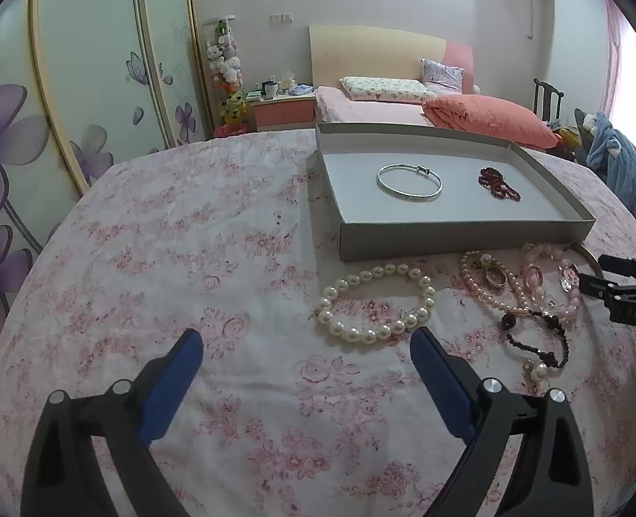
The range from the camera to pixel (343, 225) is 169 mm.
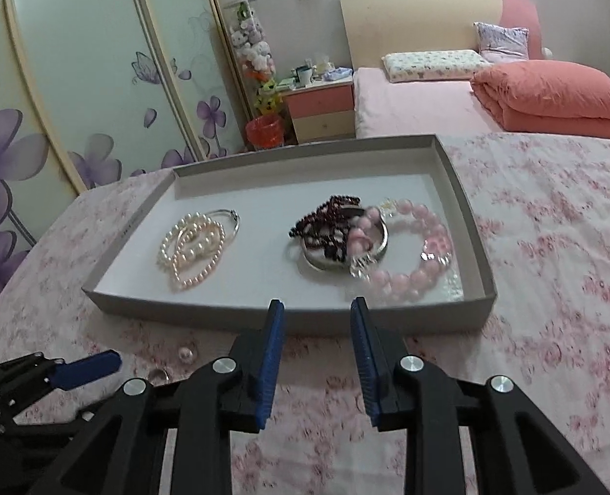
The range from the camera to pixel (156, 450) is 59 mm.
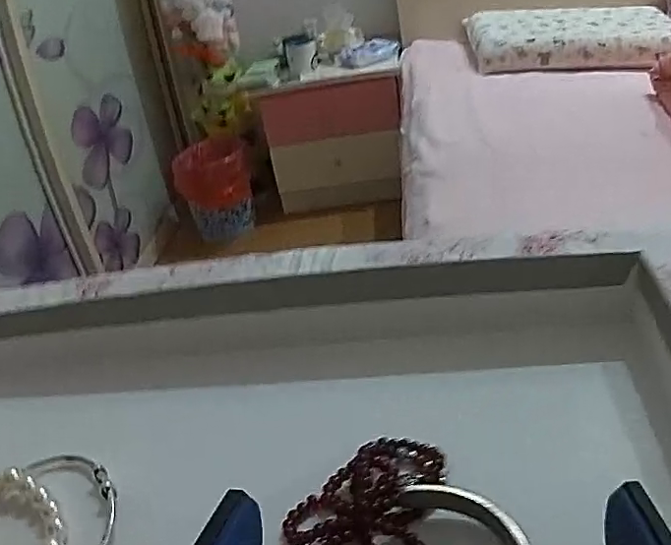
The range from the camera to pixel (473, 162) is 1133 mm.
